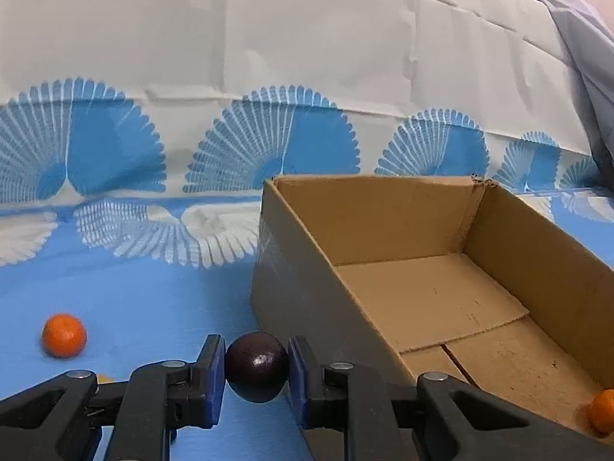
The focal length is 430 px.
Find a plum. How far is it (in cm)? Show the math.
Pixel: (256, 366)
Opposite edges: (257, 331), (257, 403)
Size in the image = 403 - 331 = 72 px
Physical size ~ 2.5 cm
Distance = focal length * physical size / size in the image = 430 * 2.5 / 72 = 14.9 cm
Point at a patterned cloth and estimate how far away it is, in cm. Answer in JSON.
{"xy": [212, 84], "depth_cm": 54.2}
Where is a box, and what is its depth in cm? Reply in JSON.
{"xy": [579, 283], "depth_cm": 34.4}
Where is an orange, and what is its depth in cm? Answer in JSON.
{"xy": [64, 335], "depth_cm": 33.2}
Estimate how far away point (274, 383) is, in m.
0.139
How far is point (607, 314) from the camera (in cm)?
30.9
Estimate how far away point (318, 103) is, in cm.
60.3
